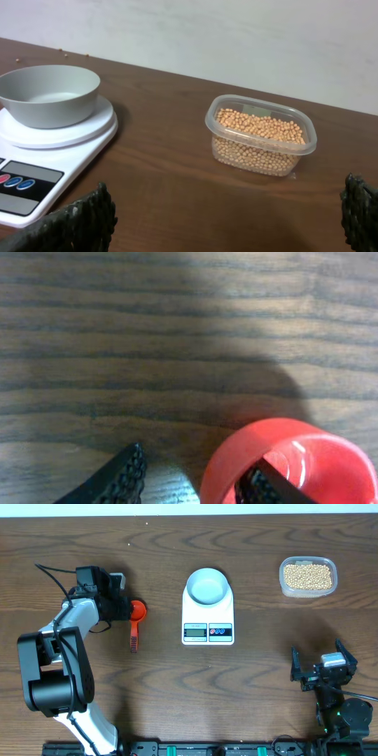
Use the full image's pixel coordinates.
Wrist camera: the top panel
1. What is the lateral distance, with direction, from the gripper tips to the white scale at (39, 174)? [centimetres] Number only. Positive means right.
-20.7
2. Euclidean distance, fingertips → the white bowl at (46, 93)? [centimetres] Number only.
37.9
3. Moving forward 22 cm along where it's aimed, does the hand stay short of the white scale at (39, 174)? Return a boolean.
False
